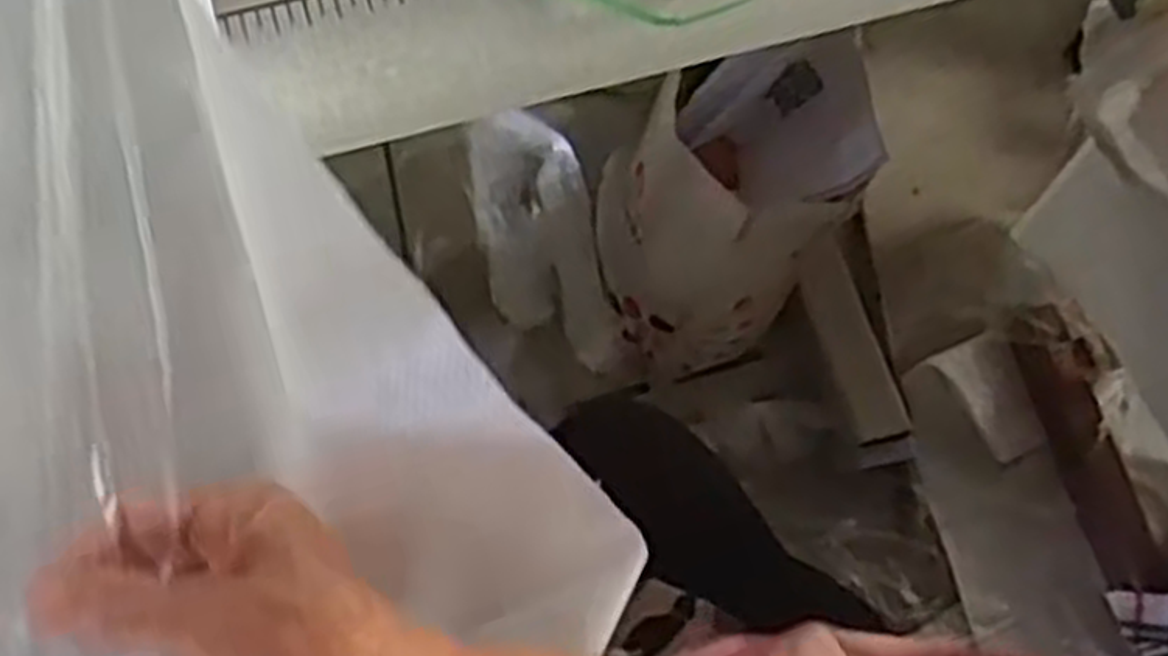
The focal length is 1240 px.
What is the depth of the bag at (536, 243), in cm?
115.2
